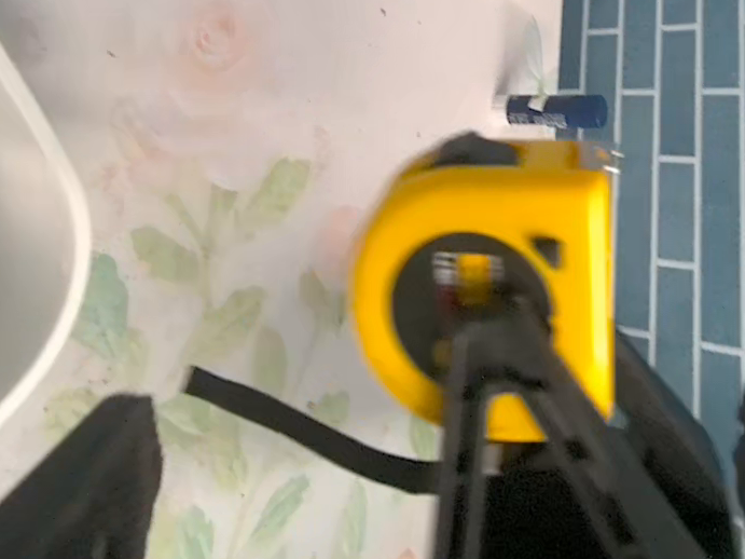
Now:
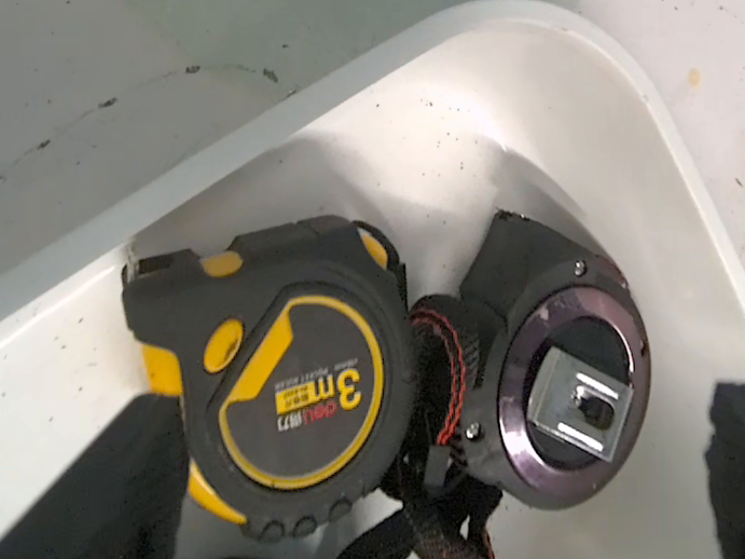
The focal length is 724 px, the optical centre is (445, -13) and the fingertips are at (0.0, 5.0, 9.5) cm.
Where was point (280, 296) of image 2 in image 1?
out of view
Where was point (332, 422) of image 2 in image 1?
out of view
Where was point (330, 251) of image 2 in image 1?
out of view
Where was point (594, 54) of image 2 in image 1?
out of view
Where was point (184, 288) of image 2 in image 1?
out of view
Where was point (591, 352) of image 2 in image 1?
out of view
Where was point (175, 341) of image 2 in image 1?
out of view
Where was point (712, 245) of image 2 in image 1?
[6, 91]
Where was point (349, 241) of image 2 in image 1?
out of view
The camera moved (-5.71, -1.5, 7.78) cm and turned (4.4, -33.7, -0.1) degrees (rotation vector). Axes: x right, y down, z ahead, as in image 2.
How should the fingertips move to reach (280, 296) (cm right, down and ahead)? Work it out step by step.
In image 1: out of view, so can't triangulate
Estimated depth ≈ 16.8 cm
Right of the camera ≈ -3.8 cm
Down from the camera ≈ 6.6 cm
From the fingertips = (right, down, depth) - fingertips = (-3.8, 6.6, 16.8) - (0.0, 5.0, 9.5) = (-3.8, 1.6, 7.3) cm
If I closed now, would that point be between the fingertips? no
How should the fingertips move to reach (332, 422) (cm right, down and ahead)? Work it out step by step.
In image 1: out of view, so can't triangulate
Estimated depth ≈ 16.9 cm
Right of the camera ≈ -2.6 cm
Down from the camera ≈ 9.4 cm
From the fingertips = (right, down, depth) - fingertips = (-2.6, 9.4, 16.9) - (0.0, 5.0, 9.5) = (-2.6, 4.4, 7.4) cm
If I closed now, would that point be between the fingertips? no
